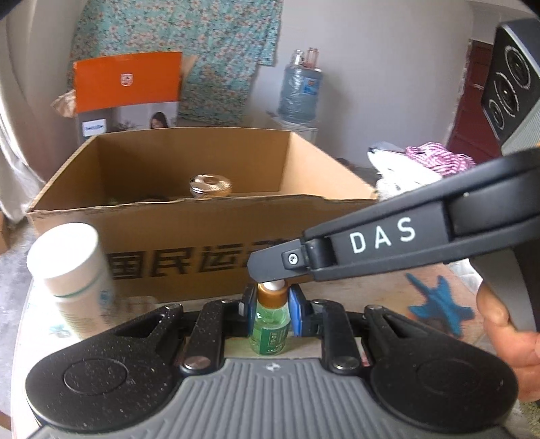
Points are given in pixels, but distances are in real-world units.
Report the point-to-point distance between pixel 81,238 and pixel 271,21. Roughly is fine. 1.86 m
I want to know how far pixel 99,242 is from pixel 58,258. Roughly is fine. 0.03 m
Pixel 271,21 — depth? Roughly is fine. 1.29 m
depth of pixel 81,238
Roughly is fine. 0.13 m
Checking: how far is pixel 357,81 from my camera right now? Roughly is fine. 1.75 m
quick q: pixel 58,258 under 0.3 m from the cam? Yes
